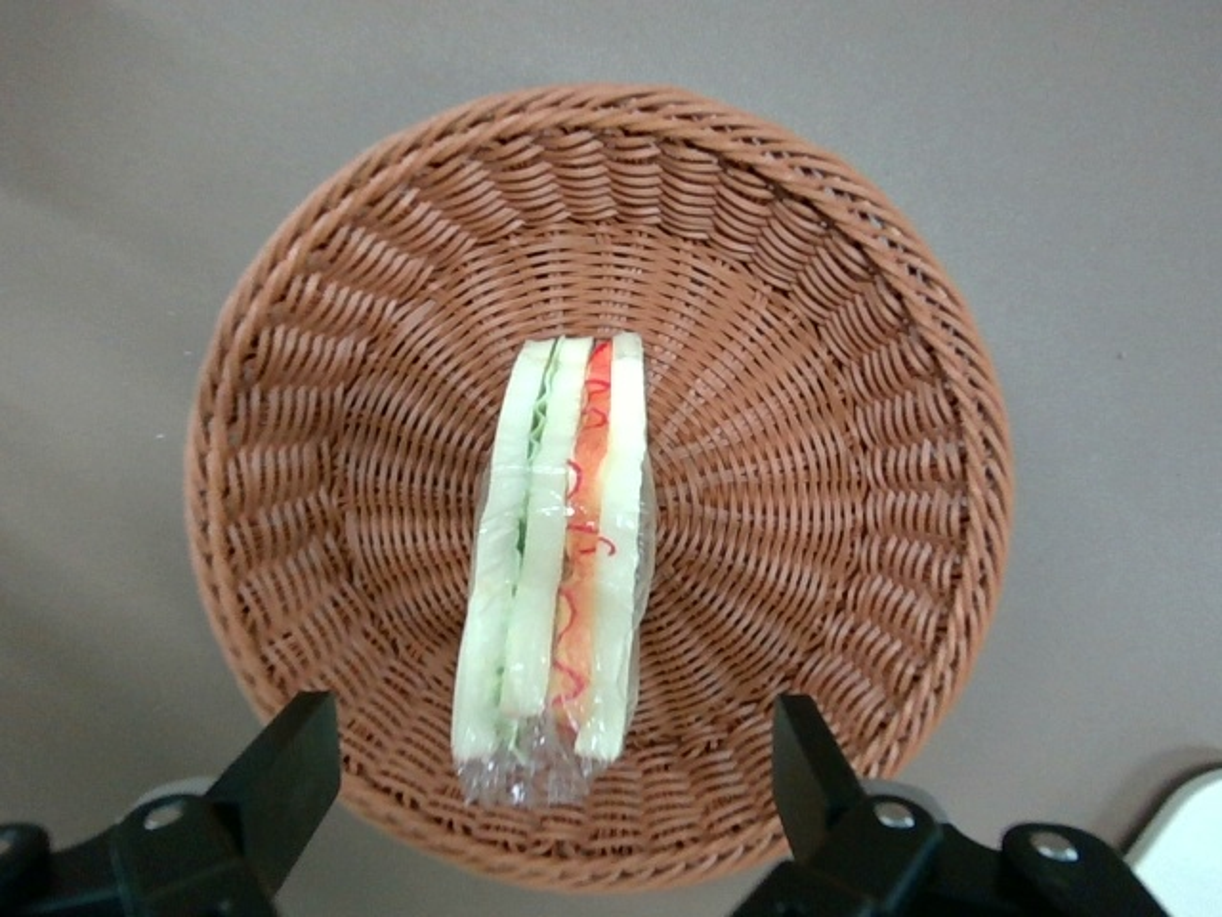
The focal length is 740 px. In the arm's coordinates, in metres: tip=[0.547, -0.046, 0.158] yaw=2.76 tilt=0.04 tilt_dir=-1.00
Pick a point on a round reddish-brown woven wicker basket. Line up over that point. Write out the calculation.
Round reddish-brown woven wicker basket: pixel (829, 447)
Spot straight below the gripper: (577, 631)
Offset right in the image ≈ 0.094 m
Offset up in the image ≈ 0.040 m
Image right, in the arm's axes = (cos(yaw), sin(yaw)) = (cos(2.76), sin(2.76)) = (-0.928, 0.372)
Image up, in the arm's axes = (-sin(yaw), cos(yaw)) = (-0.372, -0.928)
Move = offset right × image right + offset up × image up = 0.094 × (-0.928, 0.372) + 0.040 × (-0.372, -0.928) = (-0.102, -0.002) m
New position = tip + move = (0.547, -0.046) + (-0.102, -0.002) = (0.445, -0.048) m
Length of the move = √((-0.102)² + (-0.002)²) = 0.102 m
Lined up to begin with (within 0.02 m)? 0.102 ≥ 0.02, so no
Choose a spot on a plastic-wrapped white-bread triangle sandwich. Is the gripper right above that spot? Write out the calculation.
Plastic-wrapped white-bread triangle sandwich: pixel (562, 568)
Spot straight below the gripper: (577, 631)
Offset right in the image ≈ -0.005 m
Offset up in the image ≈ 0.014 m
Image right, in the arm's axes = (cos(yaw), sin(yaw)) = (cos(2.76), sin(2.76)) = (-0.928, 0.372)
Image up, in the arm's axes = (-sin(yaw), cos(yaw)) = (-0.372, -0.928)
Move = offset right × image right + offset up × image up = -0.005 × (-0.928, 0.372) + 0.014 × (-0.372, -0.928) = (-0.001, -0.015) m
New position = tip + move = (0.547, -0.046) + (-0.001, -0.015) = (0.546, -0.061) m
Length of the move = √((-0.001)² + (-0.015)²) = 0.015 m
Lined up (within 0.02 m)? 0.015 < 0.02, so yes
